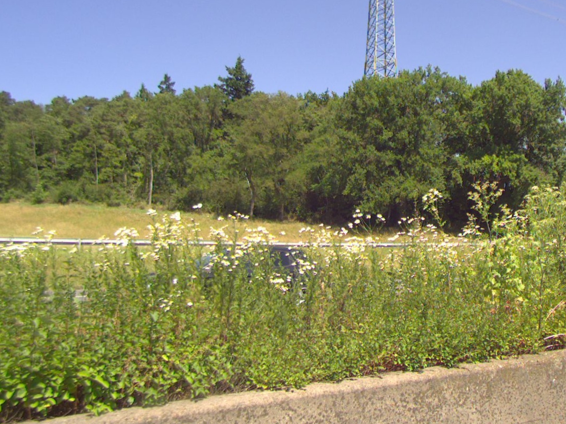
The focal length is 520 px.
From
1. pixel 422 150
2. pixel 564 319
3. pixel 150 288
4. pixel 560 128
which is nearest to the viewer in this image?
pixel 150 288

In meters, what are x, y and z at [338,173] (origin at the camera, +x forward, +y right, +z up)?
(59.89, 6.48, 4.27)

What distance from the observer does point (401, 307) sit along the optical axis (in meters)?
3.55

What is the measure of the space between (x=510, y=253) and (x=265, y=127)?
63.8 meters

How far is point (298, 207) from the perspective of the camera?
231 feet

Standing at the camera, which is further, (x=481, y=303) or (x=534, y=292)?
(x=534, y=292)

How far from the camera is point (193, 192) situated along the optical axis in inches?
3195

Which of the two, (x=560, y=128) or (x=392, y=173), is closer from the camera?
(x=392, y=173)

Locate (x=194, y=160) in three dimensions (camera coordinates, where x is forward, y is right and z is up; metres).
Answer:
(76.55, -12.49, 7.12)

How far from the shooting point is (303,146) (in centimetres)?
8059

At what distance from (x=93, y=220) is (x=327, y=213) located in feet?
96.1

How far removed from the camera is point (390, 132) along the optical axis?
197ft

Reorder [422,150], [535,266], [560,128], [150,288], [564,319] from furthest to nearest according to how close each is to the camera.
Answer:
[560,128] > [422,150] > [535,266] > [564,319] > [150,288]

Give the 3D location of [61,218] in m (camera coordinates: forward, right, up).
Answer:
(71.79, -28.90, -0.83)

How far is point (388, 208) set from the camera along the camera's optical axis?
206ft

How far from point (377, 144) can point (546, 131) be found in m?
21.5

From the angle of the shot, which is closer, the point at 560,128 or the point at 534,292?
the point at 534,292

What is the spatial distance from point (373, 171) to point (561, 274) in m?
50.3

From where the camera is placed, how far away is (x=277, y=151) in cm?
6930

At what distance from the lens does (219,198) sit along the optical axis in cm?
7729

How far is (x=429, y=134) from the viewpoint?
5399cm

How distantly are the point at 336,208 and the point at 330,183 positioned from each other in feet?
13.0

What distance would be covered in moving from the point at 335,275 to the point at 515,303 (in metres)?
1.43
